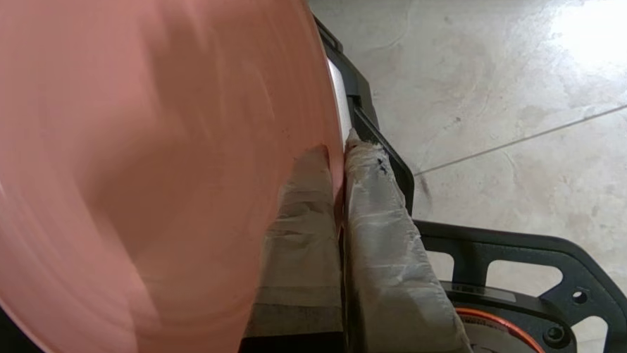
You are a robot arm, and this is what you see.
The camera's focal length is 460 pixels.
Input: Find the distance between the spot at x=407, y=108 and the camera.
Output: It's 654 mm away.
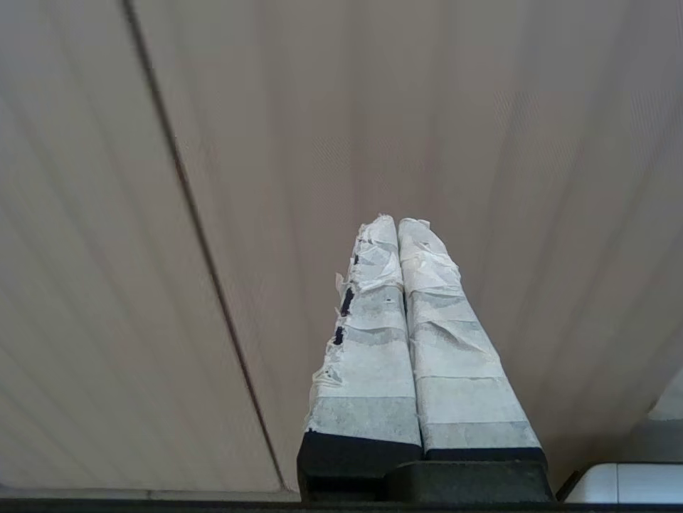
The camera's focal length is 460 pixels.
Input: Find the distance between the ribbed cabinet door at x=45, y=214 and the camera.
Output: It's 274 mm away.
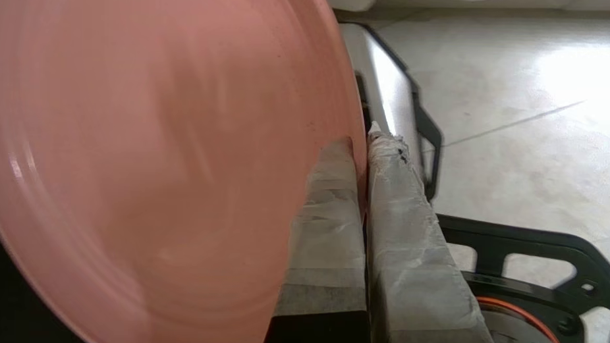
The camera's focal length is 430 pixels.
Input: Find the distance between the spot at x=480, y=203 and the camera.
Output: It's 1007 mm away.
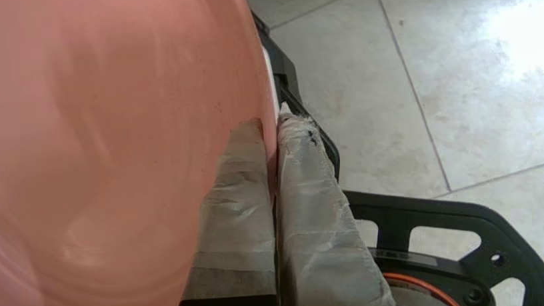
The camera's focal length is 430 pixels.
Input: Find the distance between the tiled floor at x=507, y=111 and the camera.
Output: It's 607 mm away.
